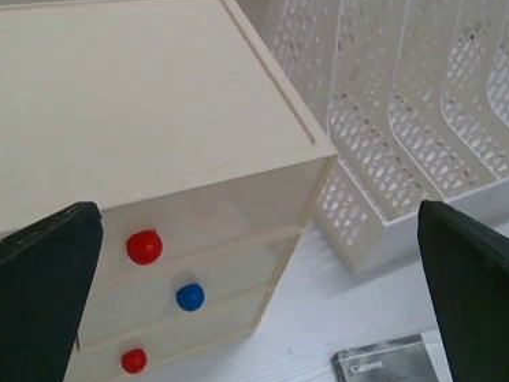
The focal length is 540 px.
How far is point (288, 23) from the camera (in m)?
0.55
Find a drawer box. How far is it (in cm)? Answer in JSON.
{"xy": [227, 321], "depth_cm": 43.1}
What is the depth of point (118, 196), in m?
0.26
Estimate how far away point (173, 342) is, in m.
0.42
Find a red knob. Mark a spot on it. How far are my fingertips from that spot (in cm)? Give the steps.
Where the fingertips would meet: at (255, 212), depth: about 14.9 cm
Red knob: at (142, 245), depth: about 28.1 cm
Ahead = object depth - fingertip depth = 28.1 - 14.9 = 13.2 cm
Right of the fingertips: about -6.4 cm
Down from the fingertips: about 3.2 cm
Distance = sqrt(ahead^2 + right^2 + down^2) = sqrt(13.2^2 + (-6.4)^2 + 3.2^2) = 15.0 cm
